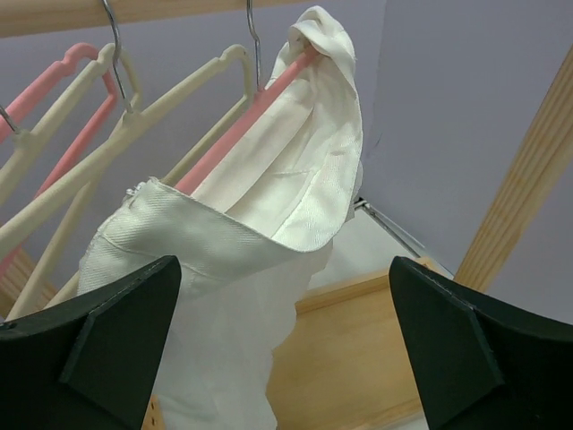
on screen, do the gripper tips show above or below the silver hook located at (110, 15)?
Below.
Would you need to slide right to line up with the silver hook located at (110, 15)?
No.
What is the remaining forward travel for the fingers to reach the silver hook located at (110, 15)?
10.1 centimetres.
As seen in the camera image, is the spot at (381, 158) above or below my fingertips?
Above.
